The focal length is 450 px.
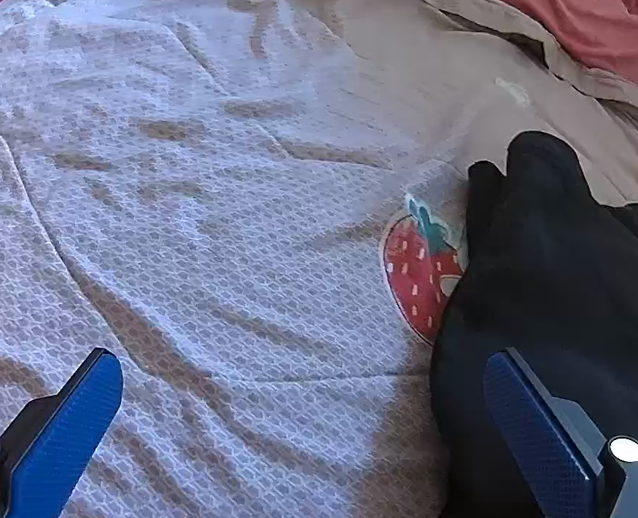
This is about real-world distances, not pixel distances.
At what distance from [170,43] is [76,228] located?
146 millimetres

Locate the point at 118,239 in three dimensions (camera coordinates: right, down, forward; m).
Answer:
(-0.078, -0.007, 0.163)

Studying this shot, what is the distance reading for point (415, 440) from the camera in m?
0.15

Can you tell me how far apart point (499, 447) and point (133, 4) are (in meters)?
0.32

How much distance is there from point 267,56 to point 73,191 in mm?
154

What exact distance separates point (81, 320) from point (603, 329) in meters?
0.22

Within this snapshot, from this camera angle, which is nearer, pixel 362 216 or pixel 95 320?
pixel 95 320

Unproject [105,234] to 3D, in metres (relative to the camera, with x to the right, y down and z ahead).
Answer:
(-0.083, -0.009, 0.162)

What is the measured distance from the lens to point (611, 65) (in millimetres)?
412

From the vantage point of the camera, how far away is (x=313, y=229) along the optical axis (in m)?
0.20

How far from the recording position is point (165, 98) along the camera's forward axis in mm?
214

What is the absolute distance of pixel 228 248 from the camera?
0.586 feet

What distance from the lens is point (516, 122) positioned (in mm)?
308

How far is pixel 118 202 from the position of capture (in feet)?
0.57

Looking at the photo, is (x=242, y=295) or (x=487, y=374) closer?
(x=487, y=374)

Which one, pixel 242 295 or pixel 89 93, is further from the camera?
pixel 89 93

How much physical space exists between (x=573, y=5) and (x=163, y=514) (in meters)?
0.57

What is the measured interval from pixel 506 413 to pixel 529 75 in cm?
38.9

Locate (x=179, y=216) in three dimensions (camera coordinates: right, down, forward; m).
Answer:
(-0.058, -0.017, 0.179)

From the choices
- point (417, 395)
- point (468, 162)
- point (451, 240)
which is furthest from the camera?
point (468, 162)

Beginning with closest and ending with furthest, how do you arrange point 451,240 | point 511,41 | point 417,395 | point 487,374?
1. point 487,374
2. point 417,395
3. point 451,240
4. point 511,41

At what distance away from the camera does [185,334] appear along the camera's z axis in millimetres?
151

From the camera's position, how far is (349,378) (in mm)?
162
